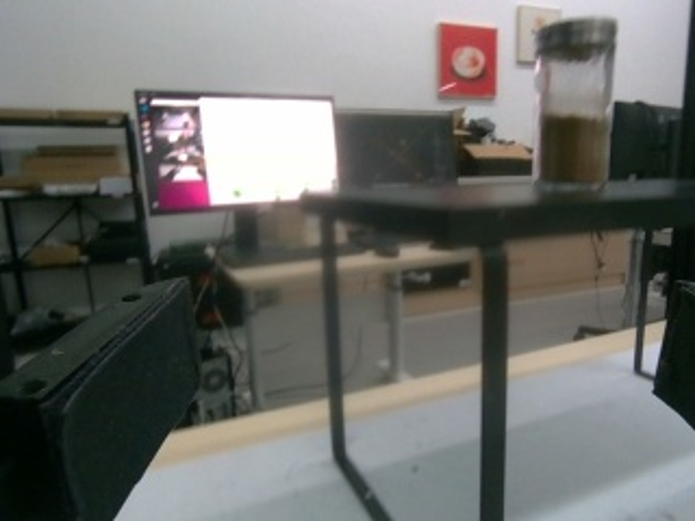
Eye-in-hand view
(1) Let me know how far beyond the jar seen at (574, 103) the spot at (44, 31) sits along the viewing direction.
Solution: From the viewpoint, the spot at (44, 31) is farther than the jar seen at (574, 103) by approximately 228 cm.
(2) Which is nearer to us in this shot, the spot at (74, 142) or the spot at (150, 478)?
Solution: Comparing the spot at (74, 142) with the spot at (150, 478), the nearer to the camera is the spot at (150, 478).
(3) How distant is the spot at (44, 31) from the jar seen at (574, 103)?
Solution: Between the jar seen at (574, 103) and the spot at (44, 31), the distance is 306 cm.
